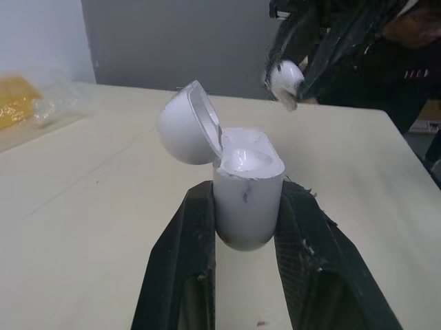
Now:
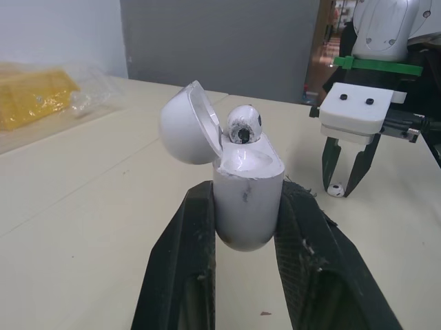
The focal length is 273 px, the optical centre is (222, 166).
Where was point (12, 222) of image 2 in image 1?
out of view
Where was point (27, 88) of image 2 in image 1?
out of view
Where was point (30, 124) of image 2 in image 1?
out of view
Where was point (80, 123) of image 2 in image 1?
[44, 132]
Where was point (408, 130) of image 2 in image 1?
moved
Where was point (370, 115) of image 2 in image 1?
moved
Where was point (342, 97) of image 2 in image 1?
moved
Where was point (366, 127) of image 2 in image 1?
moved
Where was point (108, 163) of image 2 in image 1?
[76, 173]
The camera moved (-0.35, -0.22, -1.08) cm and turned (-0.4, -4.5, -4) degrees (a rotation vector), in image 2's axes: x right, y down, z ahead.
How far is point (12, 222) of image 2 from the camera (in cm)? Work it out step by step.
Same point in image 1: out of view, so can't triangulate
Depth by eye ≈ 25.3 cm
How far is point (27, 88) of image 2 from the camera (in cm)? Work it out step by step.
Same point in image 1: out of view, so can't triangulate
Depth by eye ≈ 45.4 cm
